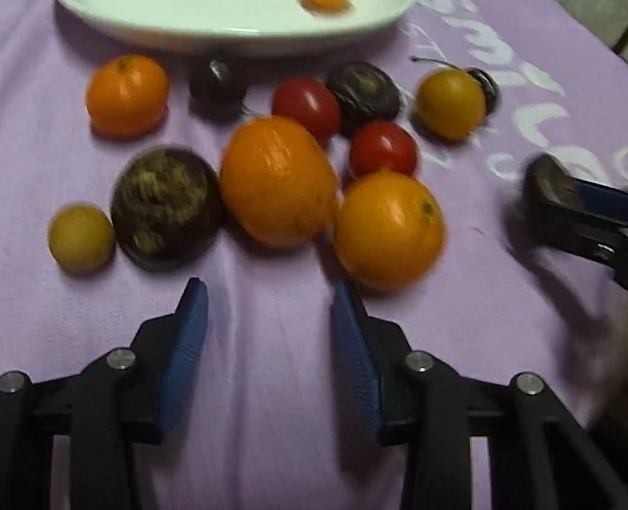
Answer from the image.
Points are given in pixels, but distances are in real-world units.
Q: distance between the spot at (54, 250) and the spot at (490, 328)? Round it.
16 centimetres
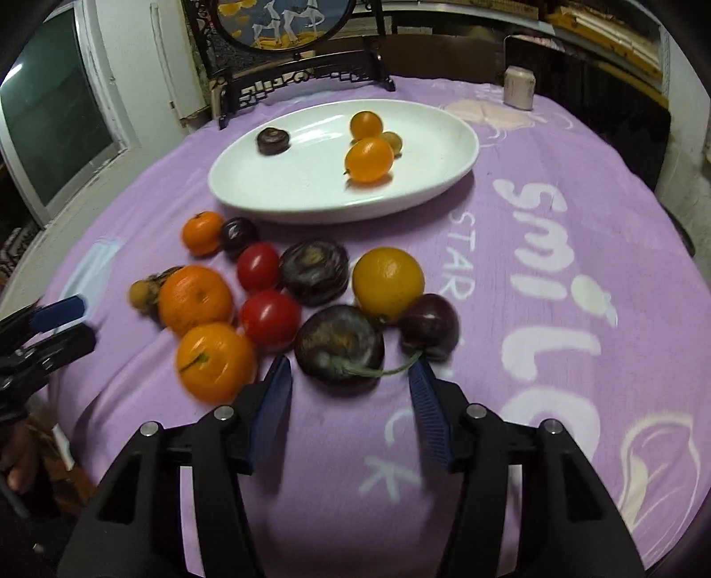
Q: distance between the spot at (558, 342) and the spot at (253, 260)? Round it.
18 centimetres
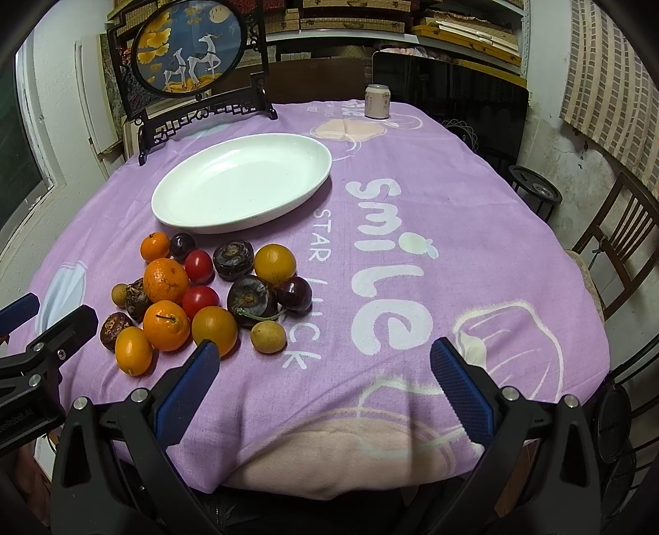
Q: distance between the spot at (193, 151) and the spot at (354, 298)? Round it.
50 centimetres
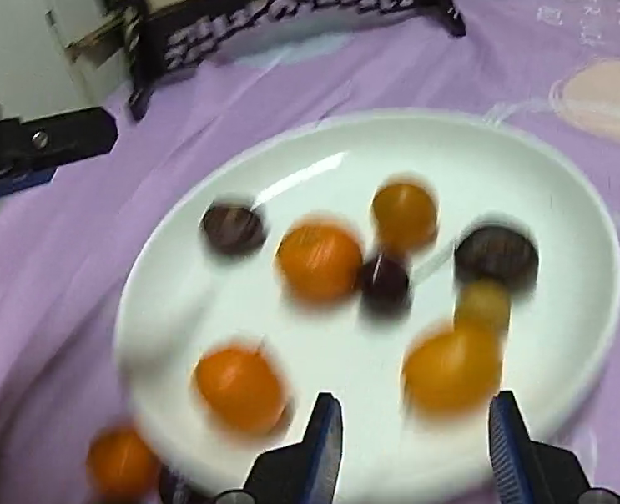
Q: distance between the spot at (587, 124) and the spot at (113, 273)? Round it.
36 centimetres
